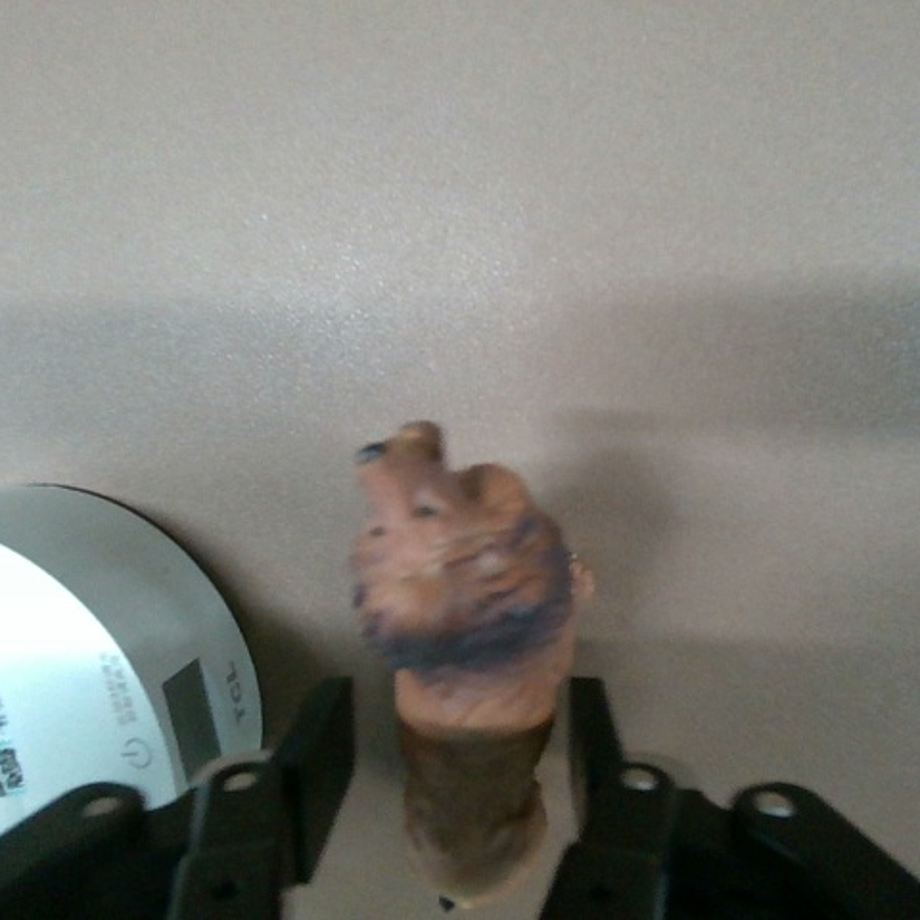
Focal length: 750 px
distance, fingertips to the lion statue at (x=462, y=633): 7.3 centimetres
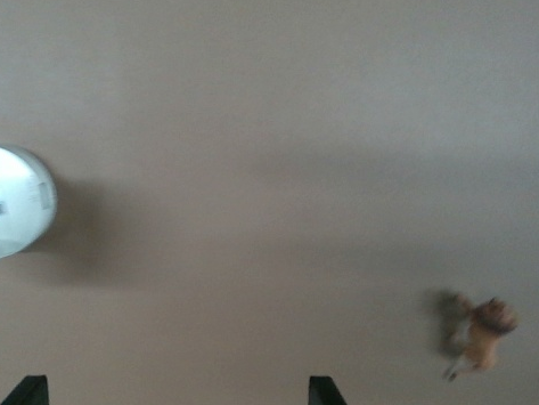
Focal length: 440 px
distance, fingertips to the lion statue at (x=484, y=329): 44.7 centimetres
